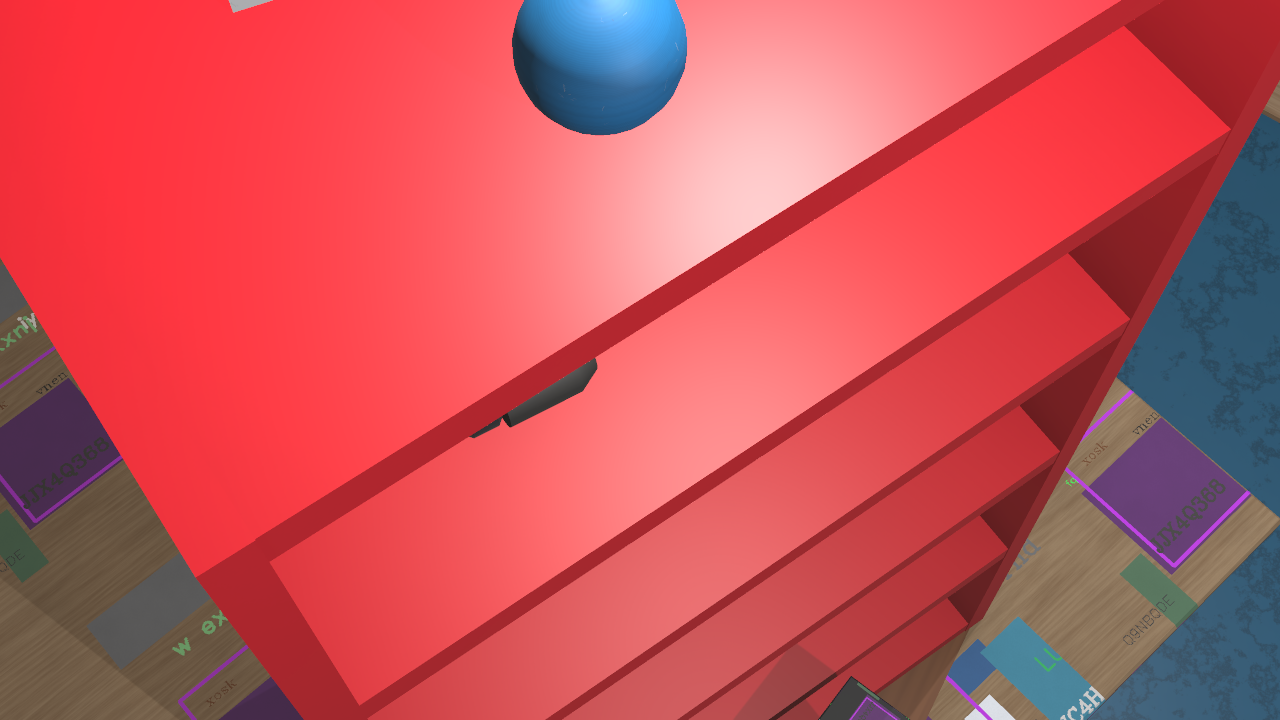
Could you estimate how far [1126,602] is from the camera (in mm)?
1057

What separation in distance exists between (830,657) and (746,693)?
1.92 inches

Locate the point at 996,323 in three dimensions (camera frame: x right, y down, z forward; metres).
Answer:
(0.143, -0.015, 0.675)

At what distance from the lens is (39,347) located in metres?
1.147

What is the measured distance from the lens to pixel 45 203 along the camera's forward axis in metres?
0.391

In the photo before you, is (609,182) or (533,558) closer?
(609,182)

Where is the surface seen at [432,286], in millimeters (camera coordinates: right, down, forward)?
(-47, -17, 380)

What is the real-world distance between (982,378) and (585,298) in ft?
1.060

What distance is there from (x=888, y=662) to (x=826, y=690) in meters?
0.042

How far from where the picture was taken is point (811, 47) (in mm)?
407

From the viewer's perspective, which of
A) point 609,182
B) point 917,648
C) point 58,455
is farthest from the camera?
point 58,455

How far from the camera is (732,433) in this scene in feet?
1.671

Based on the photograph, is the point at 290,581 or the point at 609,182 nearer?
the point at 609,182

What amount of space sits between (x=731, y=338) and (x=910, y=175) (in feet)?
0.275

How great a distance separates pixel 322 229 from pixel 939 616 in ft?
2.381

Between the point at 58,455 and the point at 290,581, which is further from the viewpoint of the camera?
the point at 58,455

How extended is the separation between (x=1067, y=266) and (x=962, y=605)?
390 mm

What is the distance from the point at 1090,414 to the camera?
2.527 ft

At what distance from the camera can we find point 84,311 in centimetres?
37.8

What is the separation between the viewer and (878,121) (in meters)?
0.398

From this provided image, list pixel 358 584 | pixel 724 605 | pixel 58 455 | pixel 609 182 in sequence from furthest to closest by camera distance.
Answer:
pixel 58 455 → pixel 724 605 → pixel 358 584 → pixel 609 182

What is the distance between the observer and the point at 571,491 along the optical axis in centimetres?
50.2

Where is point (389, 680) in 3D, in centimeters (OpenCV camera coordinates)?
(-7.1, 9.1, 47.7)
